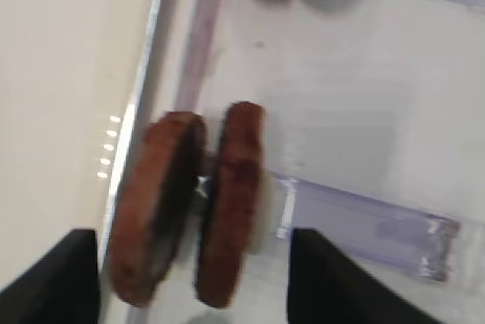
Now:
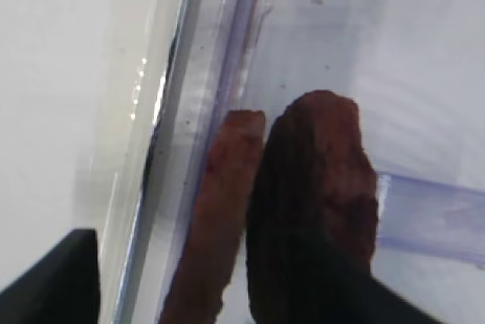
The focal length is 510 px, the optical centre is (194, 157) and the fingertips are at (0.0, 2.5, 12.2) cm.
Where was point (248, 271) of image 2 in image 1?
[200, 249]
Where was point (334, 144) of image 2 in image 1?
[236, 127]
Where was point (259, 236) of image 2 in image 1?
[212, 224]
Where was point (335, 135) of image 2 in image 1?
[238, 122]
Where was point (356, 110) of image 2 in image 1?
[260, 111]
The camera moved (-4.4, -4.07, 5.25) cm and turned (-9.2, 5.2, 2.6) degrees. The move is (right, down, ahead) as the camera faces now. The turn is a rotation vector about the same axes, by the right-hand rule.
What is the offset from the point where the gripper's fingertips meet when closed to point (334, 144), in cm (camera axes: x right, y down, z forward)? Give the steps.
Match in image 1: (236, 127)
Lens distortion: small
Corrected for the turn = (236, 127) rotated by (9.2, -5.2, -2.6) degrees = (187, 43)
Shift in x = 187 − 334 = -147 px
Pixels from centre = 187 − 194 = -7 px
Depth = (focal length × move right − pixels from centre × move ahead) ÷ shift = (510 × (-4.4) − (-7) × 5.25) ÷ (-147) = (-2244 − (-36.75)) ÷ (-147) = -2207.25 ÷ (-147) = 15.0 cm
Right of the camera = (x − centre x) × depth ÷ focal length = (334 − 194) × 15.0 ÷ 510 = 4.1 cm
Down from the camera = (y − centre y) × depth ÷ focal length = (144 − 157) × 15.0 ÷ 510 = -0.4 cm
From the fingertips = (right, down, depth) − fingertips = (4.1, -0.4, 15.0) − (0.0, 2.5, 12.2) = (4.1, -2.9, 2.8) cm
Between the fingers? no
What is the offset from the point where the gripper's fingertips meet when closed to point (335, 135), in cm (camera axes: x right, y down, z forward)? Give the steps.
Match in image 1: (238, 122)
Lens distortion: small
Corrected for the turn = (238, 122) rotated by (9.2, -5.2, -2.6) degrees = (188, 37)
Shift in x = 188 − 335 = -147 px
Pixels from centre = 188 − 194 = -6 px
Depth = (focal length × move right − pixels from centre × move ahead) ÷ shift = (510 × (-4.4) − (-6) × 5.25) ÷ (-147) = (-2244 − (-31.5)) ÷ (-147) = -2212.5 ÷ (-147) = 15.1 cm
Right of the camera = (x − centre x) × depth ÷ focal length = (335 − 194) × 15.1 ÷ 510 = 4.2 cm
Down from the camera = (y − centre y) × depth ÷ focal length = (135 − 157) × 15.1 ÷ 510 = -0.7 cm
From the fingertips = (right, down, depth) − fingertips = (4.2, -0.7, 15.1) − (0.0, 2.5, 12.2) = (4.2, -3.2, 2.9) cm
Between the fingers? no
